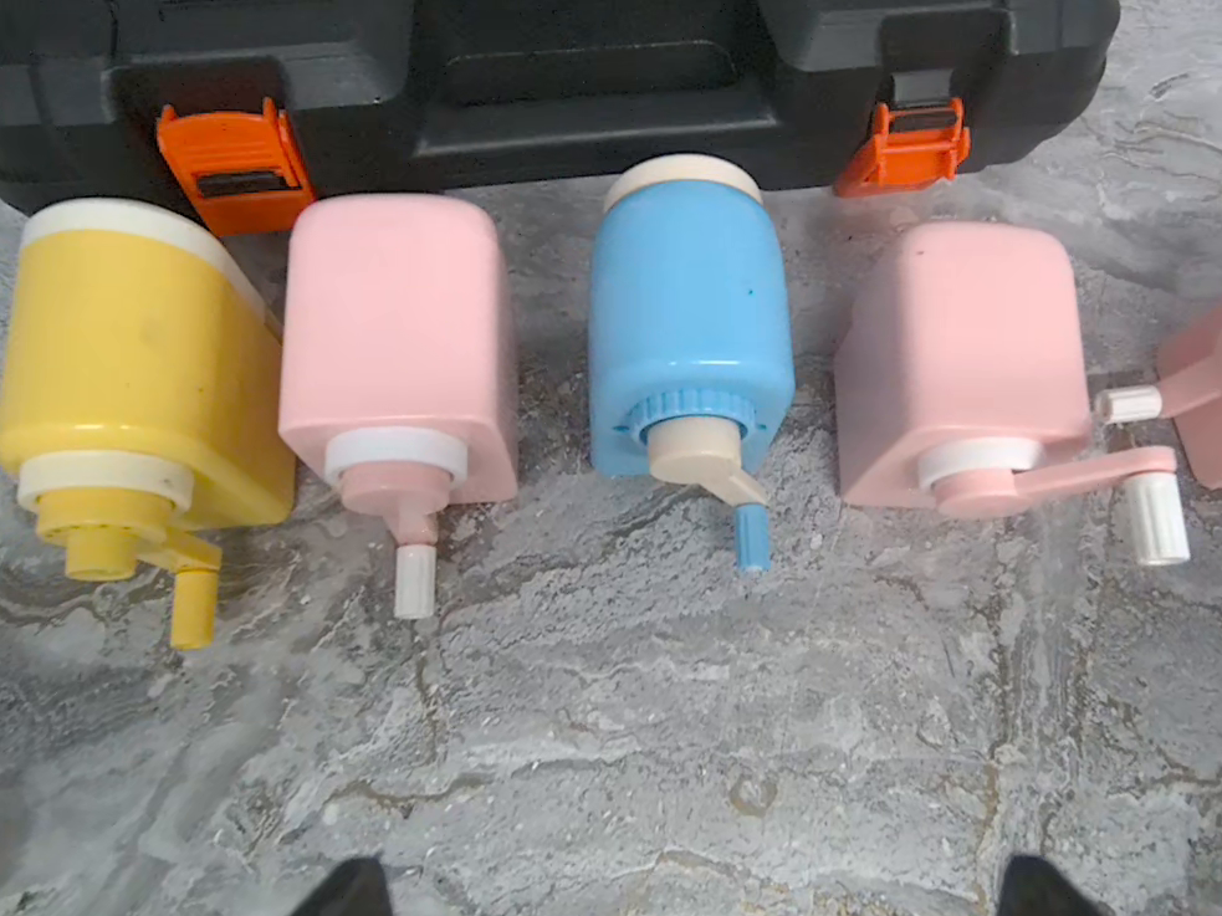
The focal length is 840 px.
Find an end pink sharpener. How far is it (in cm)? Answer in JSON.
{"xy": [397, 397], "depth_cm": 20.3}
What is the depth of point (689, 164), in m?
0.230
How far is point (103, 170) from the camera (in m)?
0.240
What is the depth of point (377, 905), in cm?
9.4
